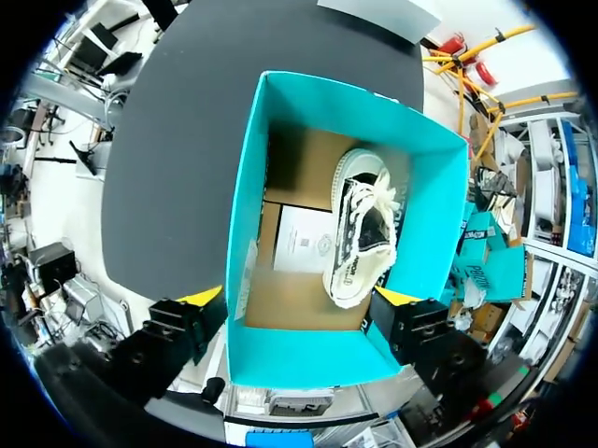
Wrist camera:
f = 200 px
Depth of the teal box at column 245, row 215 from the viewer in centimeters? 20.4 centimeters
Determine whether the shoe at column 363, row 238 or the point at column 194, row 151 is closer to the camera. The shoe at column 363, row 238
Which one is less deep in the scene, the point at column 441, row 117 or the point at column 415, row 213? The point at column 415, row 213
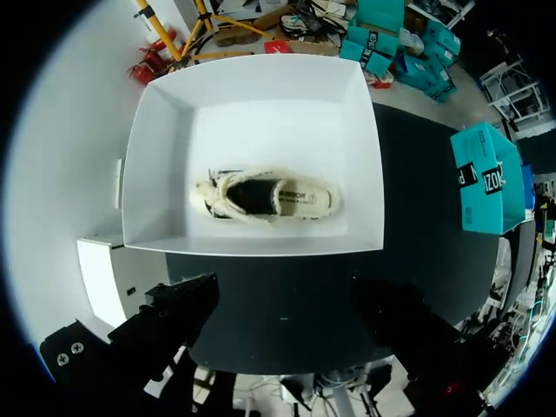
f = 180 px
Depth of the cream shoe at column 265, row 195 from the viewer in centimeters? 27.9 centimeters
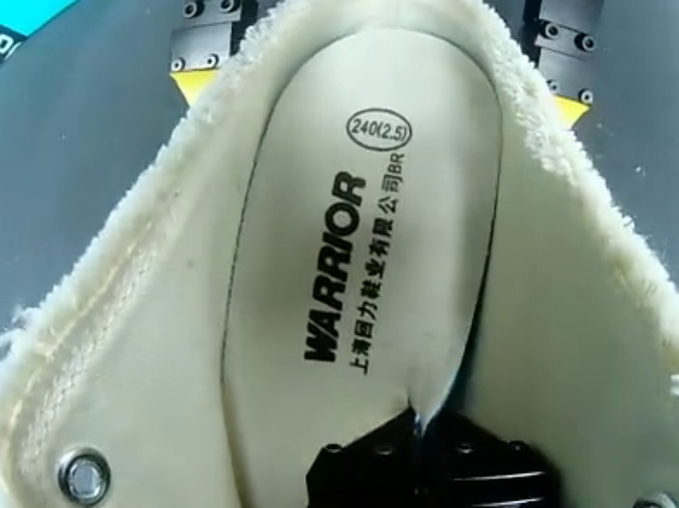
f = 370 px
Depth of the cream insole at column 363, row 256 from the viewer in centimeters? 9.4 centimeters
